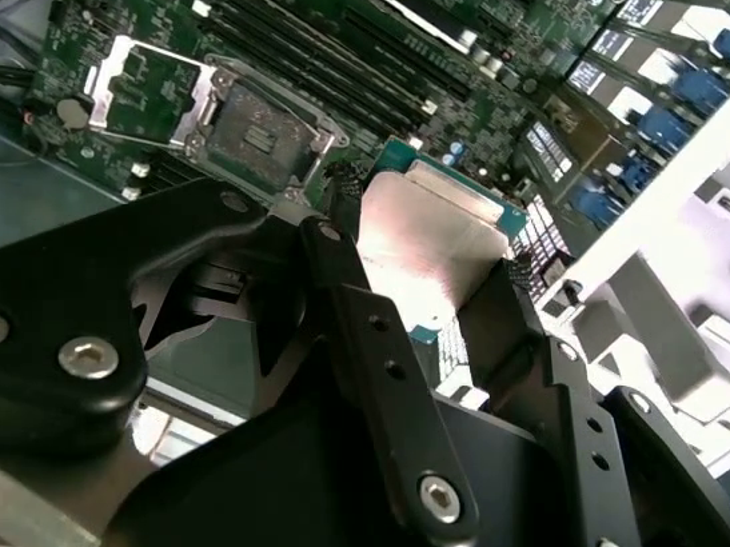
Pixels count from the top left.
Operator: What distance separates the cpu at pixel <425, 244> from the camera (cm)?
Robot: 14.3
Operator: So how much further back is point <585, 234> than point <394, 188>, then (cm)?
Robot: 10.9
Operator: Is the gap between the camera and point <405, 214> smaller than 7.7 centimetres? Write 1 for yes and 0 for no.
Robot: 0
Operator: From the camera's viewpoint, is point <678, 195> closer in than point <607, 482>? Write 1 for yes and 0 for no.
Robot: 0
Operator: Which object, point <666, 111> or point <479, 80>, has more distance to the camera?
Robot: point <479, 80>
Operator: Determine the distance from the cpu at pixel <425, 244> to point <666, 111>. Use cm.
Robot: 14.2
